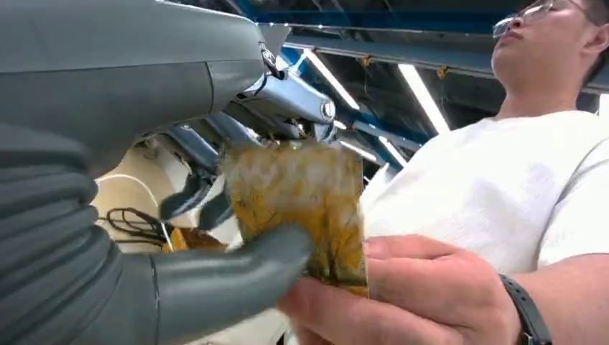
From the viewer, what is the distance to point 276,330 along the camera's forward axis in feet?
1.741

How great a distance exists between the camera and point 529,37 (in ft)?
1.672

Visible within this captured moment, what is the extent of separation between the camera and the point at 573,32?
0.490 m

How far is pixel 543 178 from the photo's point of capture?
16.23 inches

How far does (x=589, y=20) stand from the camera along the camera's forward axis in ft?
1.588

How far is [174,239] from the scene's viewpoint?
62.1cm

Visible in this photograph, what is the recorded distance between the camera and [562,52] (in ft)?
1.637

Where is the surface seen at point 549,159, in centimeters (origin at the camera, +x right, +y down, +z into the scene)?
(33.7, -2.2, 42.3)

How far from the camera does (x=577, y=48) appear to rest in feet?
1.623

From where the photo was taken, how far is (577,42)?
492 mm
